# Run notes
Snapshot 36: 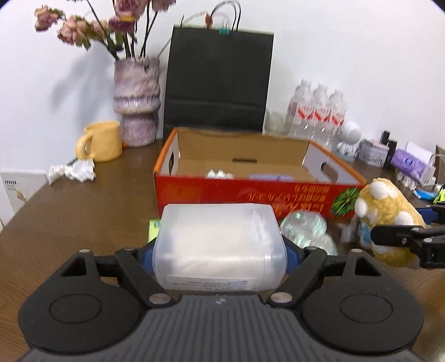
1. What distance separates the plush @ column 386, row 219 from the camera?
150 millimetres
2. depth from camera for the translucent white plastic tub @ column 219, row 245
119 millimetres
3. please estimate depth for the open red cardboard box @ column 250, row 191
261 millimetres
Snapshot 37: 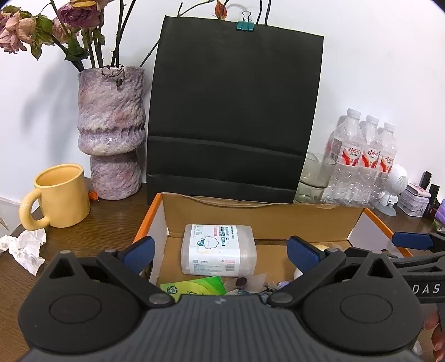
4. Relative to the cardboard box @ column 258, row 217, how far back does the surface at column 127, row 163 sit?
67 millimetres
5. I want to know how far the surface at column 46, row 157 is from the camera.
425 millimetres
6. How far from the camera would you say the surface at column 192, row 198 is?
266 millimetres
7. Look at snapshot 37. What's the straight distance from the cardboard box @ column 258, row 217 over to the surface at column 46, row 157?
575 millimetres
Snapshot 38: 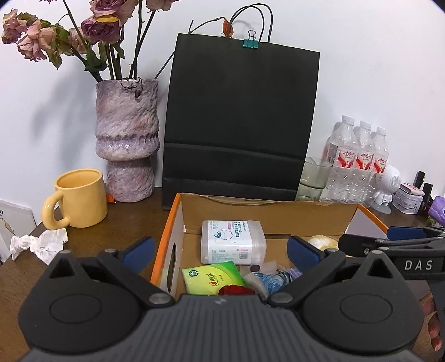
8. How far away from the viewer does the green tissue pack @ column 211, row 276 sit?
223 millimetres
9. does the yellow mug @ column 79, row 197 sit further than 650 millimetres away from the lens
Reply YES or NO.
NO
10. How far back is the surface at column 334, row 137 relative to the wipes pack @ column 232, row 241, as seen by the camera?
178 millimetres
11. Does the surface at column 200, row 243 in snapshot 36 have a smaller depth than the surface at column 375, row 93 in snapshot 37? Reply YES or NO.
YES
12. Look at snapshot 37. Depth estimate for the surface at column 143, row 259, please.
118 millimetres
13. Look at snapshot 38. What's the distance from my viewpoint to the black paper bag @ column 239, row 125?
339 millimetres
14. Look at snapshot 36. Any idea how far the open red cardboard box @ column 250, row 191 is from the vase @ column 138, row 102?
380 millimetres
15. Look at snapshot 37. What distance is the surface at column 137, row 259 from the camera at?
110 millimetres
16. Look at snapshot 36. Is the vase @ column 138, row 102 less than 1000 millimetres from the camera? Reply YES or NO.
YES
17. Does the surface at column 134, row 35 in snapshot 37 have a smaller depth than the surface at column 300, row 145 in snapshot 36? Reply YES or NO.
YES
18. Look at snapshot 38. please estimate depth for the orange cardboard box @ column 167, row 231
212 millimetres
